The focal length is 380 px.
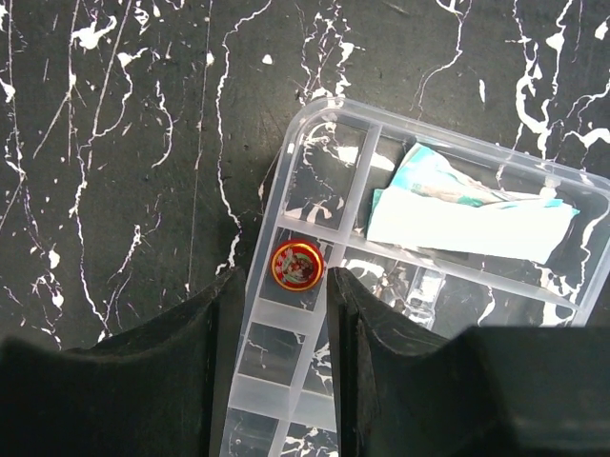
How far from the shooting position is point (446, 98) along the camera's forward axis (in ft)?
0.580

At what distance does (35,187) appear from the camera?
183 mm

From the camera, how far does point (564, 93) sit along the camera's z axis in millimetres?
177

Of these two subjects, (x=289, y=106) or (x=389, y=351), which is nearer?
(x=389, y=351)

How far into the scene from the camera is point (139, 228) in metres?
0.187

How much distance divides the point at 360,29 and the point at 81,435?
0.180 meters

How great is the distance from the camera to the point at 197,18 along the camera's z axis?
17.0cm

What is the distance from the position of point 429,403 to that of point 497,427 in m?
0.015

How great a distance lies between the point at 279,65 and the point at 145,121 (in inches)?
2.72

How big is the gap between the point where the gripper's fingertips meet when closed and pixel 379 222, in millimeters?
63

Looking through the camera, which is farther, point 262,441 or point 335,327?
point 262,441

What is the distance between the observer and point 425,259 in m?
0.191

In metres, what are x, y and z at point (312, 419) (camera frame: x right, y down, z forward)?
(0.004, 0.105, 0.208)

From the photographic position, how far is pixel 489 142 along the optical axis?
0.592 ft

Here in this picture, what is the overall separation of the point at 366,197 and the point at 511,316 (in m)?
0.101

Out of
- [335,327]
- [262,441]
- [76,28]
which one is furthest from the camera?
[262,441]

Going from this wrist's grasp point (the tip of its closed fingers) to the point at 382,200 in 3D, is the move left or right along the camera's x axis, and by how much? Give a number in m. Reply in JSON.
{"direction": "right", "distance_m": 0.046}

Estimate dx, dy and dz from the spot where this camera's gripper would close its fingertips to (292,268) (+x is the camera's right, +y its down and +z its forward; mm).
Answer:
(1, 1, 36)

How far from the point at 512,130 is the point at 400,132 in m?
0.054

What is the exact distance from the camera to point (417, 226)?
0.616ft

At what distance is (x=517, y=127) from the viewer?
17.9 centimetres

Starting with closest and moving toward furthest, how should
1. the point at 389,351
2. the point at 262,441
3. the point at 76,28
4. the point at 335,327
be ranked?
the point at 389,351 < the point at 335,327 < the point at 76,28 < the point at 262,441

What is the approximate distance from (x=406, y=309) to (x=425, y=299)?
11 mm

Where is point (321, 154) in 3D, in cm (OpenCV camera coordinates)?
(0.8, -3.7, 18.1)

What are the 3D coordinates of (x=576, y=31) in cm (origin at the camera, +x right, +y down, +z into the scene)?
(12.5, -9.3, 17.2)

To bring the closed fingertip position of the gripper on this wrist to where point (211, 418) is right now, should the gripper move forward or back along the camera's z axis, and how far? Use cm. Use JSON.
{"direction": "back", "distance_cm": 5.6}

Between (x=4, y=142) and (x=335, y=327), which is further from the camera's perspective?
(x=4, y=142)
